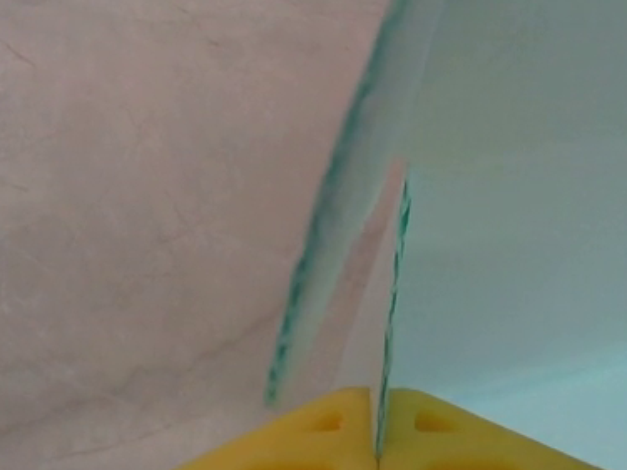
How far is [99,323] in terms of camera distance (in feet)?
0.666

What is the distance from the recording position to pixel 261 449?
76 millimetres

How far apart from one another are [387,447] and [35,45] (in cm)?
20.7

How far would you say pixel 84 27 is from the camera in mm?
235

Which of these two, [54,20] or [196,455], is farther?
[54,20]

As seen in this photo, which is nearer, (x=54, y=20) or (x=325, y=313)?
(x=325, y=313)

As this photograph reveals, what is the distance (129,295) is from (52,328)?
0.023m

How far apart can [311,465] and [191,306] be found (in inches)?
5.49

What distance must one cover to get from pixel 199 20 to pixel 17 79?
0.065m

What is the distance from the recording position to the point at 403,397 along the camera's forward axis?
0.088 m

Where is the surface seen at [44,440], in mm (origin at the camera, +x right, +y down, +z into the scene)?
(-73, 56, 191)

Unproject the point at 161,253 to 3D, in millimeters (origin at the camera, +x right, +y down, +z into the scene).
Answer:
(-47, 5, 212)

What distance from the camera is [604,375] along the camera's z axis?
20.9cm

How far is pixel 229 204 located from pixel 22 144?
0.226ft

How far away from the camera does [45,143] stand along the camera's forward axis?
0.219 metres

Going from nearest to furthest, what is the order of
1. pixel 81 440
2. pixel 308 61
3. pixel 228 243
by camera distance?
pixel 81 440 → pixel 228 243 → pixel 308 61

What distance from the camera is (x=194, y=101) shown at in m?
0.231

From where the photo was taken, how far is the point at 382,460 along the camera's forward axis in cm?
7.2

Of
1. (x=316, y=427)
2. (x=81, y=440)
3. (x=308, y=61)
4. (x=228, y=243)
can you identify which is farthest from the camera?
(x=308, y=61)

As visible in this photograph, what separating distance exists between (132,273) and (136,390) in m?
0.035

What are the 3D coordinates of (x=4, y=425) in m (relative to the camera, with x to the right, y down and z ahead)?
(-0.084, 0.052, 0.191)

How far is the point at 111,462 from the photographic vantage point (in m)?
0.191
